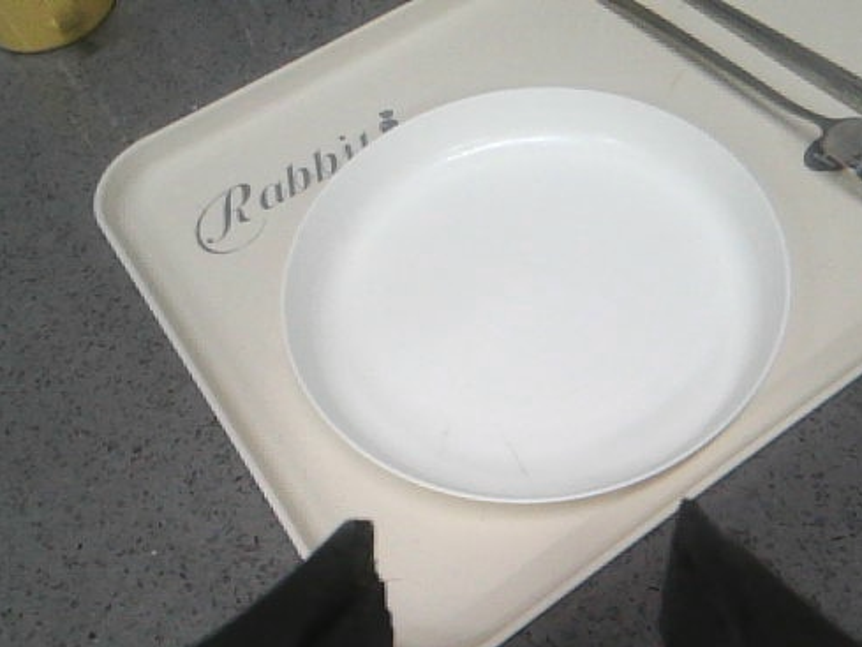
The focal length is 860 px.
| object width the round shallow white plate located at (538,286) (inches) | 7 |
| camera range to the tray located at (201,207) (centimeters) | 37 |
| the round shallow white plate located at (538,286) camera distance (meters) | 0.33 |
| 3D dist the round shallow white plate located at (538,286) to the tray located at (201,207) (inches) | 6 |
